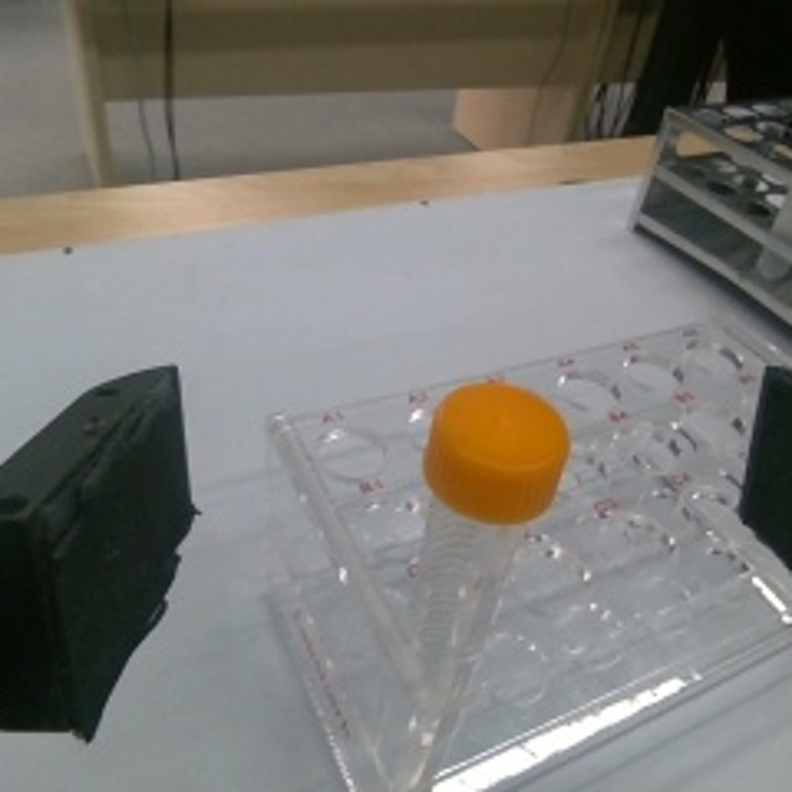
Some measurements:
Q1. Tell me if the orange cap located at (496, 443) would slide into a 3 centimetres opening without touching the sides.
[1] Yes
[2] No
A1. [1] Yes

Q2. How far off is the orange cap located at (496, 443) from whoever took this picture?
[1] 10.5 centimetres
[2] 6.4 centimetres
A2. [1] 10.5 centimetres

